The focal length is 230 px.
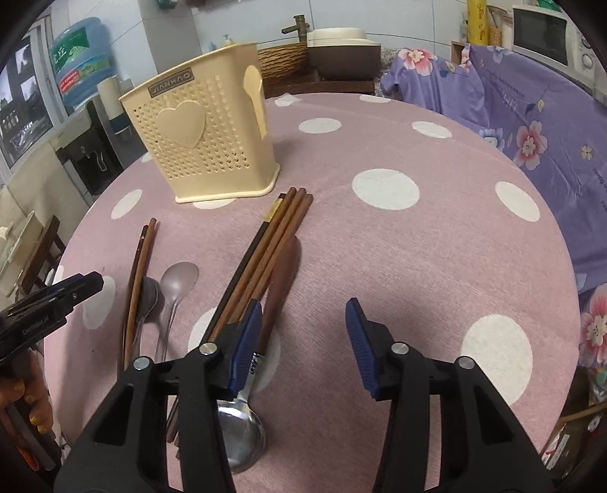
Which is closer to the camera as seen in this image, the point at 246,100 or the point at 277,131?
the point at 246,100

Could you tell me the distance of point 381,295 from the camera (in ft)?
0.500

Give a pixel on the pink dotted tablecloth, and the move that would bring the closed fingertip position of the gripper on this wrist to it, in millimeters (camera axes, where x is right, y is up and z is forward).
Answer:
[417,247], offset (91, 35, 43)

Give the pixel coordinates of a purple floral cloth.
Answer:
[531, 114]

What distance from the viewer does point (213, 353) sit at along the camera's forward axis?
0.073 metres

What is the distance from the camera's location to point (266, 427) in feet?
0.346

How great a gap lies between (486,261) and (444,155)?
174 mm

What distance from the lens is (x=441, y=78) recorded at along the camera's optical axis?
1.604 feet

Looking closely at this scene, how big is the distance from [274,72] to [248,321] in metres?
0.827

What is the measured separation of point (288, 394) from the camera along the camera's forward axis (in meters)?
0.119

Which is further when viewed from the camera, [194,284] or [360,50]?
[360,50]

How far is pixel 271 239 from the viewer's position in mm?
194

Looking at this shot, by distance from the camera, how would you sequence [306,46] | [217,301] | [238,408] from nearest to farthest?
[238,408], [217,301], [306,46]

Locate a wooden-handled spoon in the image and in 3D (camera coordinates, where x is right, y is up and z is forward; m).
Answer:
(243, 429), at (-0.035, -0.107, 0.101)

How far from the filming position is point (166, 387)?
6.2 cm

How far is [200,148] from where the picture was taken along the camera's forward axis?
0.202 m

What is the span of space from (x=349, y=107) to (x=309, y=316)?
411mm

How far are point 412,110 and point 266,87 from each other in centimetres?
51.3

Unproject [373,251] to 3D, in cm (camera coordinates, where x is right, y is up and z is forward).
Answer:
(5.4, -0.5, 17.7)

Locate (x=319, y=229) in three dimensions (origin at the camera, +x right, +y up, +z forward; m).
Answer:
(0.013, 0.013, 0.199)

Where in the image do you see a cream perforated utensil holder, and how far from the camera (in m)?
(205, 144), 0.197 m
